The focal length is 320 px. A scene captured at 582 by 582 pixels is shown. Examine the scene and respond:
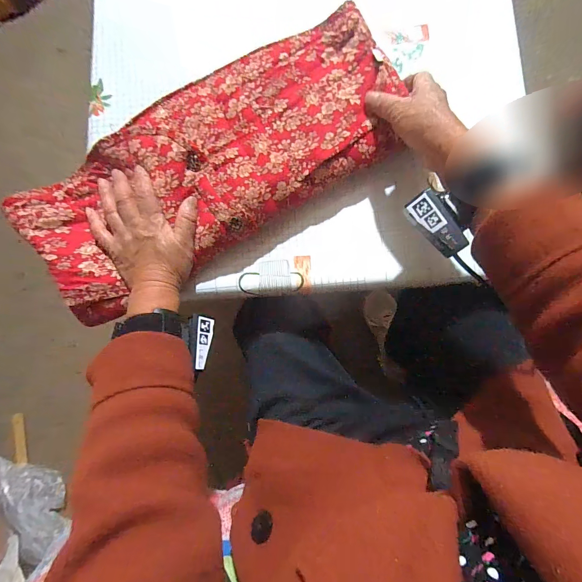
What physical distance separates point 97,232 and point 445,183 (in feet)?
1.304

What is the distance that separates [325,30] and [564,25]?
5.697ft

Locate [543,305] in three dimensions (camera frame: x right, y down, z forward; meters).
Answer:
(0.201, 0.012, 0.246)

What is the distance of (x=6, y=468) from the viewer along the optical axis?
86.4 centimetres

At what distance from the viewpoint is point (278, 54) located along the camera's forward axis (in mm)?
396

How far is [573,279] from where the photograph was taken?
0.229 meters

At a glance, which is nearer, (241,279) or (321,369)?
(241,279)

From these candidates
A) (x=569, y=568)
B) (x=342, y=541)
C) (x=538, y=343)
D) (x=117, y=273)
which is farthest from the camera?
(x=117, y=273)

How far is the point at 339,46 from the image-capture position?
0.390 m

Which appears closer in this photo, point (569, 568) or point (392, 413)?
point (569, 568)

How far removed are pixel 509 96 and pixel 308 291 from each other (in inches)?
14.93

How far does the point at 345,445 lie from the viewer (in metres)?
0.359

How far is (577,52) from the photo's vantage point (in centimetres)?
138.7

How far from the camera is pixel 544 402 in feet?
1.022

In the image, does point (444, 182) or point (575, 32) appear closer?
point (444, 182)

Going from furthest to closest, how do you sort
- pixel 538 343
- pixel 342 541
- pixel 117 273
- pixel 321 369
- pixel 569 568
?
pixel 321 369 → pixel 117 273 → pixel 342 541 → pixel 538 343 → pixel 569 568

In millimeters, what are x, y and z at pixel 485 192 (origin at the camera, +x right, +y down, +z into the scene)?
(181, -90, 293)

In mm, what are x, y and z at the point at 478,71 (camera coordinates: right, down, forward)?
(264, -306, 451)

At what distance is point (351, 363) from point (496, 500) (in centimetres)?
28.3

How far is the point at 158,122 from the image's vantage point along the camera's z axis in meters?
0.409

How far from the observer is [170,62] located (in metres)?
0.483

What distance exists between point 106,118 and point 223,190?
0.794ft

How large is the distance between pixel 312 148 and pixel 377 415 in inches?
13.42
